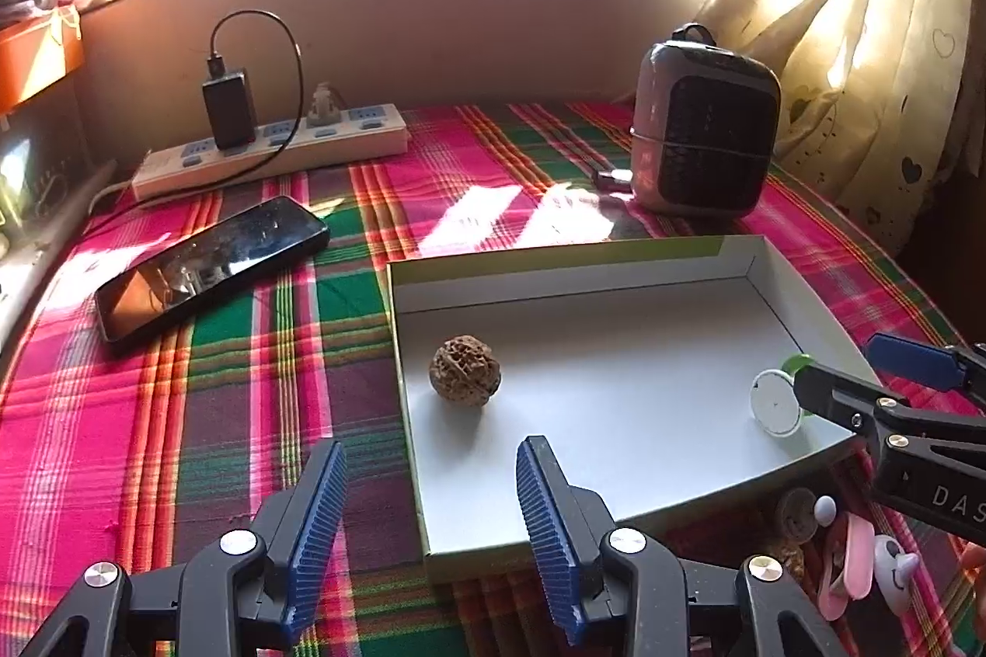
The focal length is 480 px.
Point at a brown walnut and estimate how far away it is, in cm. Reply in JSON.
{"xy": [465, 371], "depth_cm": 19.3}
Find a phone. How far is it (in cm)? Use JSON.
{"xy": [213, 274], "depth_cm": 26.7}
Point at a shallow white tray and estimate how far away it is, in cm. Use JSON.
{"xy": [555, 266], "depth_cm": 24.2}
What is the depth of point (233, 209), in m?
0.349
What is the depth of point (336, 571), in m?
0.158
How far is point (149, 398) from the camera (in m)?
0.215
